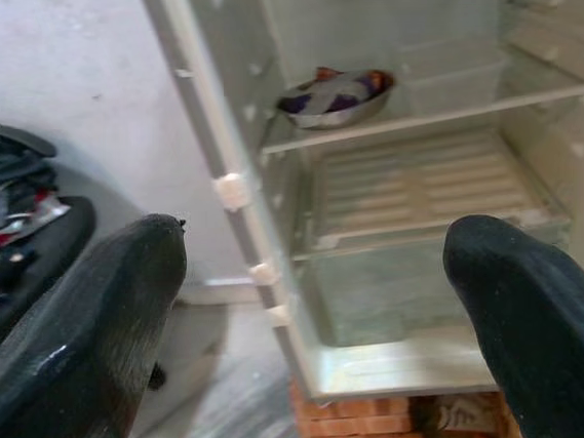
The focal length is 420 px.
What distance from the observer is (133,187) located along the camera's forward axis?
3.352 feet

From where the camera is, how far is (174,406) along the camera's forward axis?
0.993m

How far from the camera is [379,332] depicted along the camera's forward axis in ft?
2.386

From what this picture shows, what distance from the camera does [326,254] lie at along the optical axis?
0.611 meters

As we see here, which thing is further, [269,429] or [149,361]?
[269,429]

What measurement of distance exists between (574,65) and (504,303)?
1.732ft

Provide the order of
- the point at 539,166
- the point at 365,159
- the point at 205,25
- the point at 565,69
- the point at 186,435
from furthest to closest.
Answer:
the point at 186,435, the point at 365,159, the point at 539,166, the point at 565,69, the point at 205,25

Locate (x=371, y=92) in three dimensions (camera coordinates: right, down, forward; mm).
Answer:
(101, -163, 538)

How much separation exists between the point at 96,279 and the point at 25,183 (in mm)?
955

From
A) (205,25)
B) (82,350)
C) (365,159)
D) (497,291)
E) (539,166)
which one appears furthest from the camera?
(365,159)

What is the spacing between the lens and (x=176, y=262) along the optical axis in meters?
0.097

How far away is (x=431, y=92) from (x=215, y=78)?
0.238m

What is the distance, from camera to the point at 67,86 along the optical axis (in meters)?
0.892

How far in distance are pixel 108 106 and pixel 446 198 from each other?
2.375 ft

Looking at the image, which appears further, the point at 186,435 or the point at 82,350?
the point at 186,435

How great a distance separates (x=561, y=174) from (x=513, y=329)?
57.2cm

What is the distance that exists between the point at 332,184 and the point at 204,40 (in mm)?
374

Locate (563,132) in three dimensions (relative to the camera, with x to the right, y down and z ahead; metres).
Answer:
(0.342, -0.109, 0.526)

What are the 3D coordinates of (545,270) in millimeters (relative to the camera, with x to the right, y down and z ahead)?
(41, 8, 68)

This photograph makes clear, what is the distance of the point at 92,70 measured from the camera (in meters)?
0.860

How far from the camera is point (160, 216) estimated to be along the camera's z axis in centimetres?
9.5

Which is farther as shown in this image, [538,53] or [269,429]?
[269,429]

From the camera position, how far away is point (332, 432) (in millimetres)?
781
